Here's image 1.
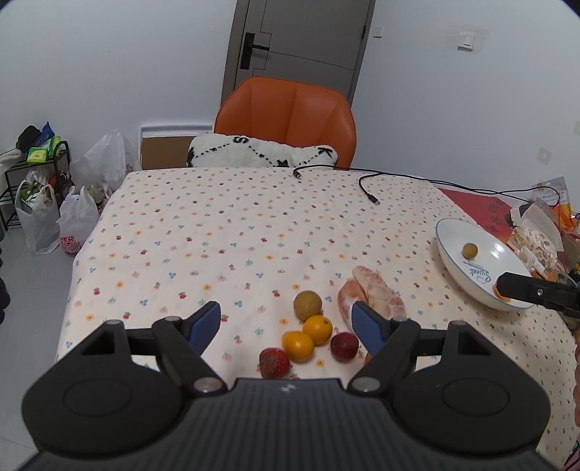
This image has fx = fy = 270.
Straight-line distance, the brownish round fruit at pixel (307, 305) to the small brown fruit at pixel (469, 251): 29.8 cm.
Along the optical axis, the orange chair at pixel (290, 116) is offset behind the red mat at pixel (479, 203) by 22.9 cm.
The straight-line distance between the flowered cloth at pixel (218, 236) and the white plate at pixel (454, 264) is 29.5 cm.
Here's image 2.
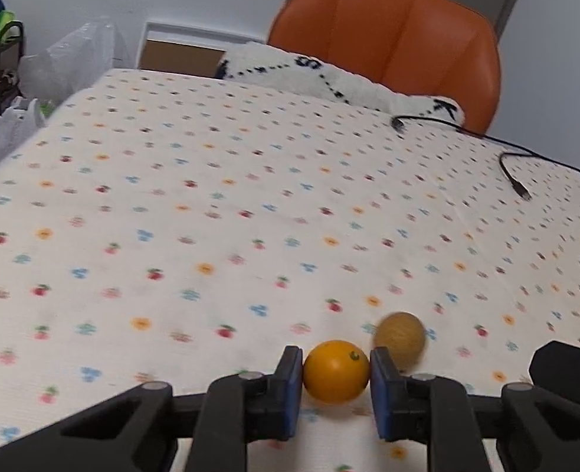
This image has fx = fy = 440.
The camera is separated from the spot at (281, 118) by 39.5 cm.
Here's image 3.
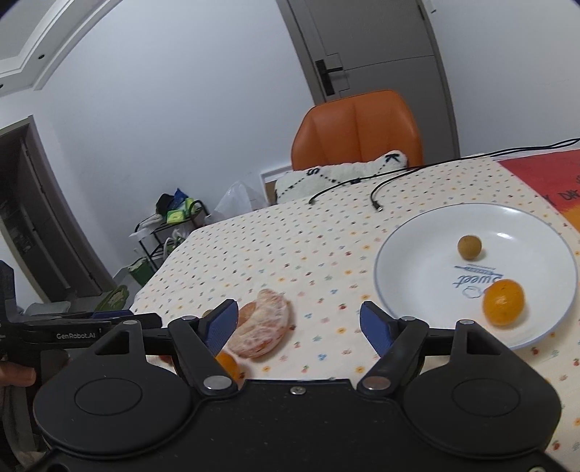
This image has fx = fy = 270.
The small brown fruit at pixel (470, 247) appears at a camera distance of 23.9 cm.
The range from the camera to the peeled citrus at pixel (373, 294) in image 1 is 25.0 cm.
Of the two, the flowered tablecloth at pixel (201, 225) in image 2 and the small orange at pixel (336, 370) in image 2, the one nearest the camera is the small orange.
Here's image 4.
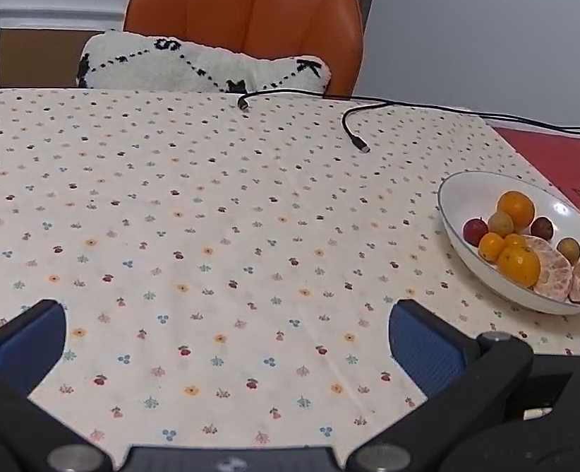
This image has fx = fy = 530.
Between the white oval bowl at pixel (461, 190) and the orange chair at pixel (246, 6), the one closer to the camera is the white oval bowl.
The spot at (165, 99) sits 59.9 cm from the camera.
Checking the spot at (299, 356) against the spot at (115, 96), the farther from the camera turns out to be the spot at (115, 96).
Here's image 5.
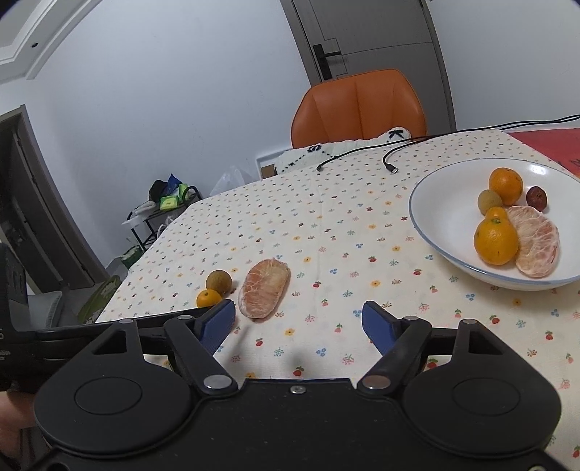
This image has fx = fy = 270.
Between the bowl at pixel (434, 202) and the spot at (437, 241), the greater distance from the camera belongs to the bowl at pixel (434, 202).
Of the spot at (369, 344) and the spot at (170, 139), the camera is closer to the spot at (369, 344).
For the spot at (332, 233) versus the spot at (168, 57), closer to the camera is the spot at (332, 233).
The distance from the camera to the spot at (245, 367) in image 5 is 18.6 cm.
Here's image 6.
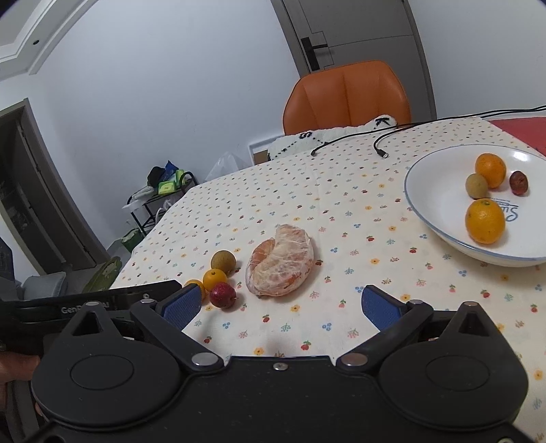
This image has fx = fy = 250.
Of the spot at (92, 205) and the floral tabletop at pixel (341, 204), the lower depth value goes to the floral tabletop at pixel (341, 204).
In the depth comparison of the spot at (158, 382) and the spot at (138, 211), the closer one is the spot at (158, 382).
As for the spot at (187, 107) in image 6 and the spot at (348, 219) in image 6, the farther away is the spot at (187, 107) in image 6.
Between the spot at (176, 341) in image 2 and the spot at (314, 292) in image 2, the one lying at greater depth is the spot at (314, 292) in image 2.
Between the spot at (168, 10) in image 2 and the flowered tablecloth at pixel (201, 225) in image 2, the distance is 150.1 cm.
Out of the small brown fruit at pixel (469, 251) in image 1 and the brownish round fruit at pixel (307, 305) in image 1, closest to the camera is the brownish round fruit.
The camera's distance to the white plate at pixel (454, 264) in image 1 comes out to 29.3 cm.
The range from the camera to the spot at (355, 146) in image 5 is 80.7 cm.
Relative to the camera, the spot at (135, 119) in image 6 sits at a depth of 168.3 cm.
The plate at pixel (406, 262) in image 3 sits 27.0 cm from the camera.
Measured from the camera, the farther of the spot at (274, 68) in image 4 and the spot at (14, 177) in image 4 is the spot at (274, 68) in image 4.
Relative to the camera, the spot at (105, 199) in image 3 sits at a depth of 204.7 cm.
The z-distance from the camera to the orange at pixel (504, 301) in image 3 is 16.1 cm.
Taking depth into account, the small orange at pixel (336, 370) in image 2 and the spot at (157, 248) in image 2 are 12.2 cm apart.
